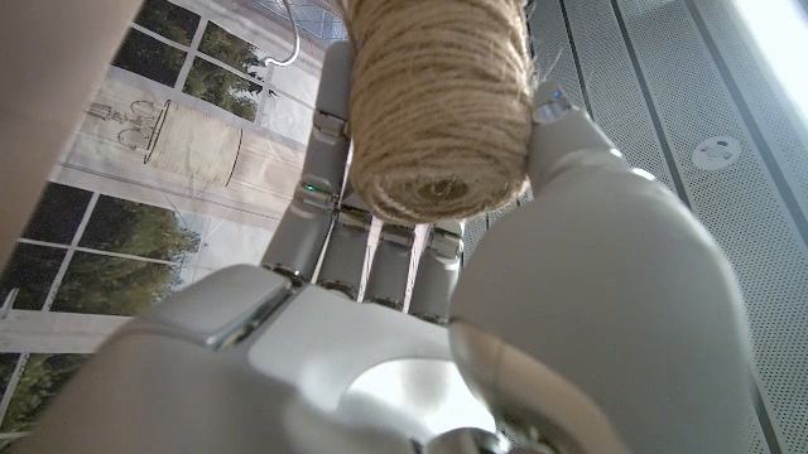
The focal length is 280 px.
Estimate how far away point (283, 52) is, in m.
0.609
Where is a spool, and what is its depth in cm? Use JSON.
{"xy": [442, 87], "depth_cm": 8.0}
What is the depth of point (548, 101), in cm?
9.1
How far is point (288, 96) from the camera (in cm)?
58.9
